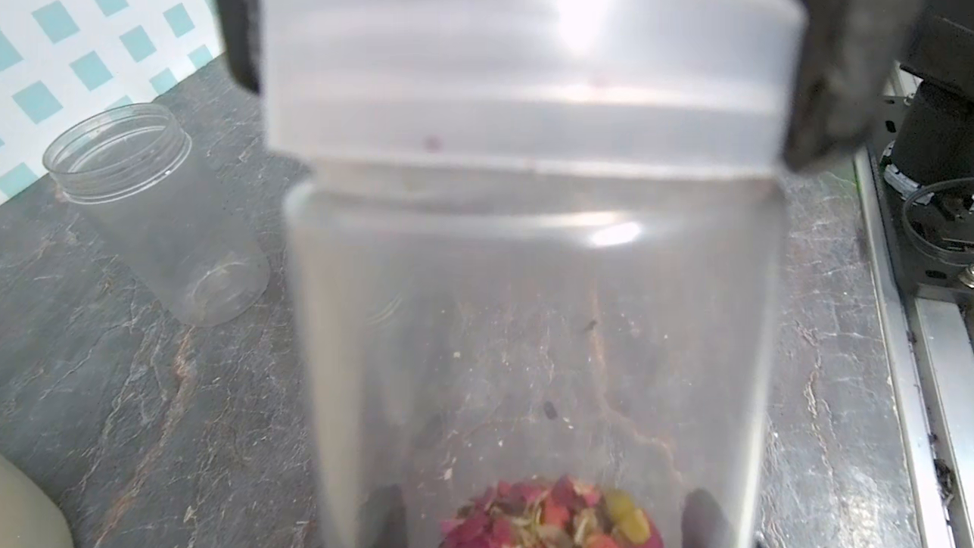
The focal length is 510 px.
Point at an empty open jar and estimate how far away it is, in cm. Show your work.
Pixel: (162, 210)
Opposite edges: (120, 251), (212, 171)
Apparent size = sqrt((212 - 120)^2 + (251 - 171)^2) = 122 px
Physical size: about 6.5 cm
Distance = focal length * physical size / apparent size = 510 * 6.5 / 122 = 27.2 cm
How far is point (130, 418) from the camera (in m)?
0.29
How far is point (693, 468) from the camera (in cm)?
6.3
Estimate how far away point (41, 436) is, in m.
0.28
